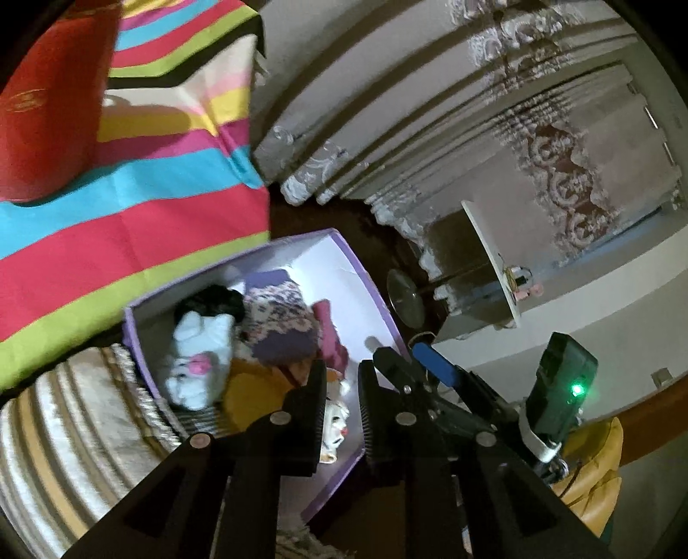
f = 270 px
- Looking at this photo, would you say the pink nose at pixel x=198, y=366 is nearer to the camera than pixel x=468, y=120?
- Yes
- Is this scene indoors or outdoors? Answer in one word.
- Indoors
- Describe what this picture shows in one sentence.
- A black gripper reaches toward an open white box with purple edges that holds soft toys and bits of fabric, with a colorful striped cloth to the left and lacy curtains in the background.
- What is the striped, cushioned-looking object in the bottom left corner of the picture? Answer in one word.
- Pillow
